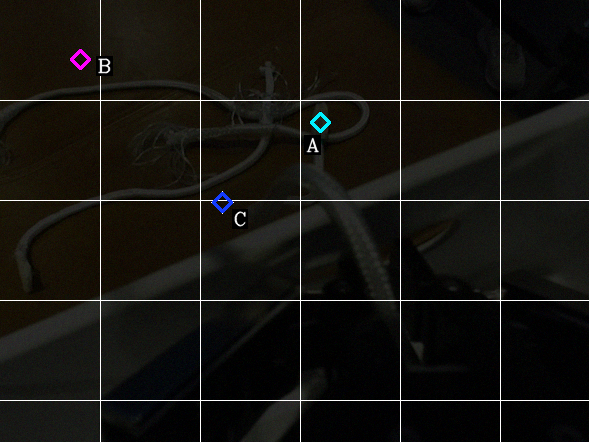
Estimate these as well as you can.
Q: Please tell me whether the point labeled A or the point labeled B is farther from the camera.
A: the point labeled B
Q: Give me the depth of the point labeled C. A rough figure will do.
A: 327 mm
